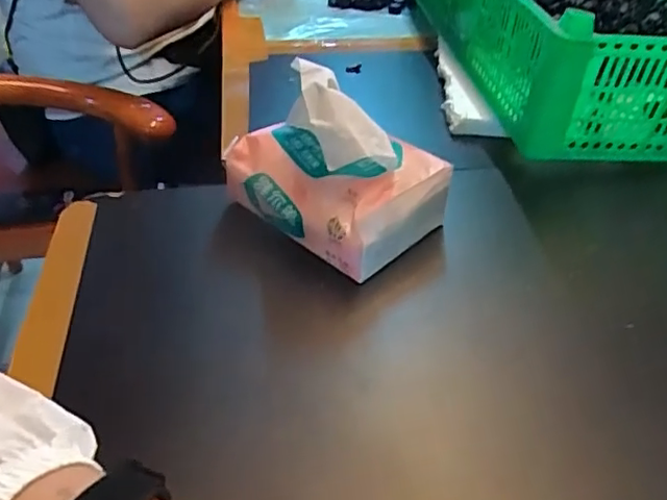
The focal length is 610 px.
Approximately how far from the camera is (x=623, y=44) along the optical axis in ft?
1.472

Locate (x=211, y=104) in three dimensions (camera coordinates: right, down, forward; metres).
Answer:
(-0.190, -0.226, 0.946)

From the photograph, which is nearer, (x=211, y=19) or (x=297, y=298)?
(x=297, y=298)

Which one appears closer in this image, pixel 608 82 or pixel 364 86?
pixel 608 82

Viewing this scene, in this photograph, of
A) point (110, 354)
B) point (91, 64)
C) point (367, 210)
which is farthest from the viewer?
point (91, 64)

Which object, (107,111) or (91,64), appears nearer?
(107,111)

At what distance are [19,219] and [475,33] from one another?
715mm

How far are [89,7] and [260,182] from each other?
440 millimetres

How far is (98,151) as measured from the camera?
101.4 cm

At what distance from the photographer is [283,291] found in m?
0.435

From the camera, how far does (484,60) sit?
62.0 cm

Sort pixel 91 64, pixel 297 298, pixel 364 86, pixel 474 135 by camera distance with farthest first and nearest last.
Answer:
pixel 91 64
pixel 364 86
pixel 474 135
pixel 297 298

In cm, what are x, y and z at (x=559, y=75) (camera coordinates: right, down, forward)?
(16.9, -13.1, 46.1)

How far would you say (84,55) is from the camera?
2.732ft

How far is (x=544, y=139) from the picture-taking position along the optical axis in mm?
495

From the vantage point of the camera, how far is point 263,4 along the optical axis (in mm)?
872

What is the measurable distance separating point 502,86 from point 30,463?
0.480m

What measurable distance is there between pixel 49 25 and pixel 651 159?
0.741m

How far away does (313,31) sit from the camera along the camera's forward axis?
758 millimetres

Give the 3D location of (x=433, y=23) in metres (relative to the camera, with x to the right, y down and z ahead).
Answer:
(0.123, -0.280, 0.758)

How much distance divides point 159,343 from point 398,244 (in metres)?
0.215

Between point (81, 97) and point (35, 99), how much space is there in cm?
5.4

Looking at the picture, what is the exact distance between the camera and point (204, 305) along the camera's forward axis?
47.9cm
